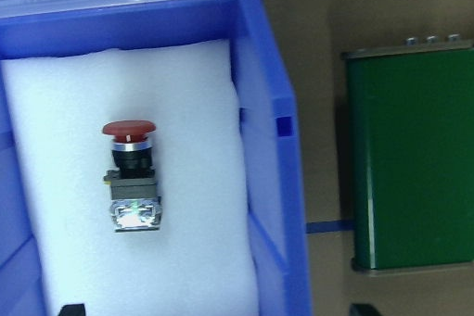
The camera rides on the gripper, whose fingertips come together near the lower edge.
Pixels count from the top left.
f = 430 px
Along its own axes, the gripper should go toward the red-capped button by 51 mm left and 61 mm up.
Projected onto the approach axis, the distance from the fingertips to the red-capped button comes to 139 mm.
